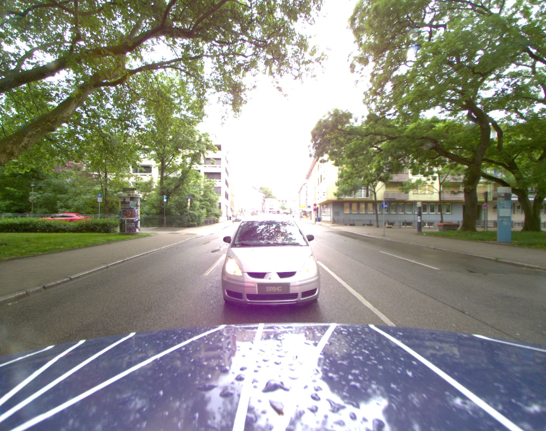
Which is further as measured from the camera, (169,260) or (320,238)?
(320,238)

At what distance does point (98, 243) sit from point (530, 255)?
1862 cm

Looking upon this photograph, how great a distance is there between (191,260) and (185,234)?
10.4m

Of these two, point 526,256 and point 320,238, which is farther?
point 320,238

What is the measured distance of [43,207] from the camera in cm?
2301

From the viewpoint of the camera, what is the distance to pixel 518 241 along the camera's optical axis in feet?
38.2

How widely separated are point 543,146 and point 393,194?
1787 centimetres

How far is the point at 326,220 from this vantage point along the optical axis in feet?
136

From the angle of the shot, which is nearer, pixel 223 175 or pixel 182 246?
pixel 182 246

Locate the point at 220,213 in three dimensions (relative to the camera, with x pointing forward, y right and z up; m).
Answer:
(39.21, -9.91, 0.41)

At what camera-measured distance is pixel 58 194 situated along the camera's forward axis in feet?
77.6

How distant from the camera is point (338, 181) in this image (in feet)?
95.9

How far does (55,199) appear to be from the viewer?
2333 centimetres

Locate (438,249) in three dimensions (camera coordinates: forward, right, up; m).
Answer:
(10.71, 7.85, -1.65)

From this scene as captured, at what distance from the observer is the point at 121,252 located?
29.7 ft

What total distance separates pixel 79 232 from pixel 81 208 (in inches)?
416

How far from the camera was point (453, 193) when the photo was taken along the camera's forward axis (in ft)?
115

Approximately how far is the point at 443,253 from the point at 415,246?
1.92m

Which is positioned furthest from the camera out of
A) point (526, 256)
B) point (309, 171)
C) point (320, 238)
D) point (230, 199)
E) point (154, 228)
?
point (309, 171)

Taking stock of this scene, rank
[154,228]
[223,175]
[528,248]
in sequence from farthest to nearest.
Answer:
[223,175]
[154,228]
[528,248]

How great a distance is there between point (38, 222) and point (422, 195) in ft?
151

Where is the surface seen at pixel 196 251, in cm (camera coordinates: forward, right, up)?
(969, -354, -167)

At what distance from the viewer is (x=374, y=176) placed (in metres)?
22.8
